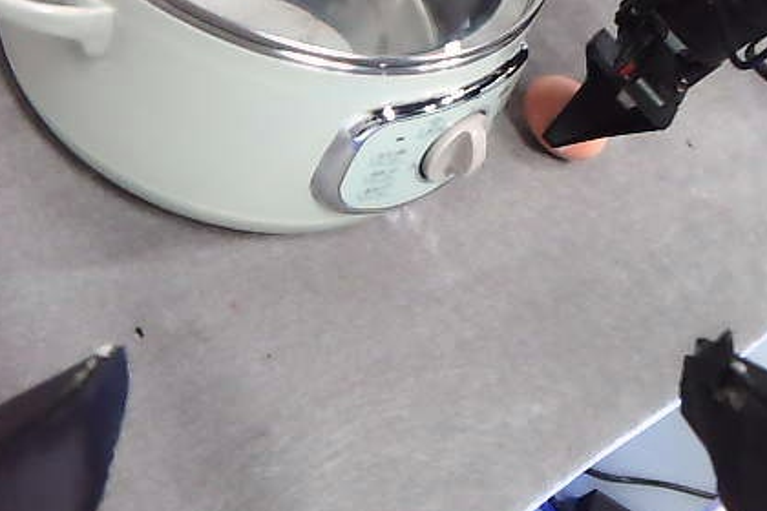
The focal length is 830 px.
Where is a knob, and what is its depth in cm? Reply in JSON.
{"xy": [455, 156], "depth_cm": 36.0}
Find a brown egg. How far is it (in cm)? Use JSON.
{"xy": [552, 92], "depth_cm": 50.8}
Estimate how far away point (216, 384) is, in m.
0.360
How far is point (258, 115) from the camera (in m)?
0.311
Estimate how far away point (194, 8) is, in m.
0.284
